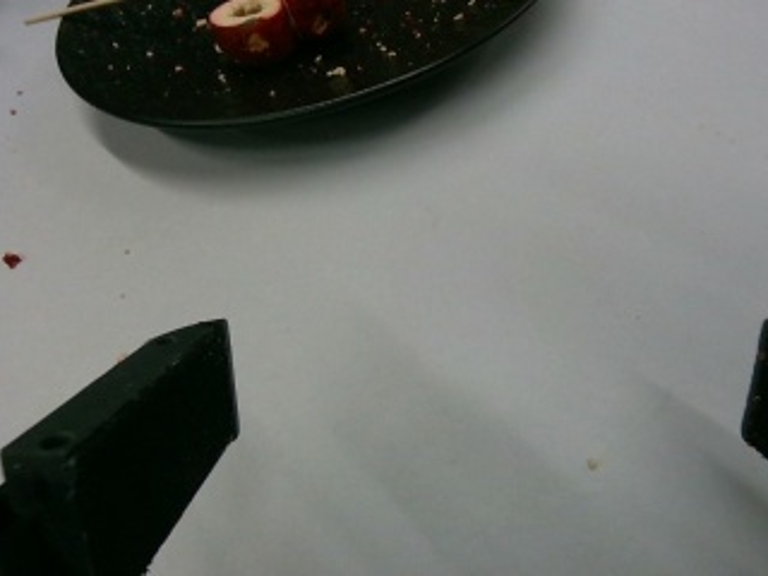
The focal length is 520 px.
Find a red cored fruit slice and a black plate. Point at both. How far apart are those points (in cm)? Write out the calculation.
Red cored fruit slice: at (248, 42), depth: about 18.4 cm
Black plate: at (142, 66), depth: about 19.8 cm
Gap across the image: about 4.6 cm
Depth gap = 19.8 - 18.4 = 1.4 cm
Distance = sqrt(gap across the image^2 + depth gap^2) = sqrt(4.6^2 + 1.4^2) = 4.8 cm
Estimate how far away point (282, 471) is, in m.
0.119
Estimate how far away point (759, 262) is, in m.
0.131
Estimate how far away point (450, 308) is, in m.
0.137
